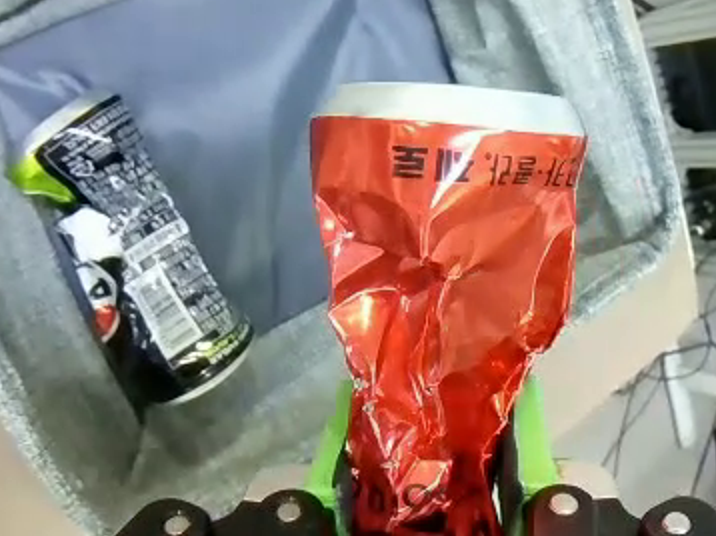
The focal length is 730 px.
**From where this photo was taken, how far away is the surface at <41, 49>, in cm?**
25.8 centimeters.

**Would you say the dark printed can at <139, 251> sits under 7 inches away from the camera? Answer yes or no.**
No.

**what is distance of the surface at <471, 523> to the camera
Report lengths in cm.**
13.0 centimeters.

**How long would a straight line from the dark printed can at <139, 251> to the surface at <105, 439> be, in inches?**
3.4 inches.

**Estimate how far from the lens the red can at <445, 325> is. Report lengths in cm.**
12.8 centimeters.

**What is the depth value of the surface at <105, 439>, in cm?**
28.3 centimeters.

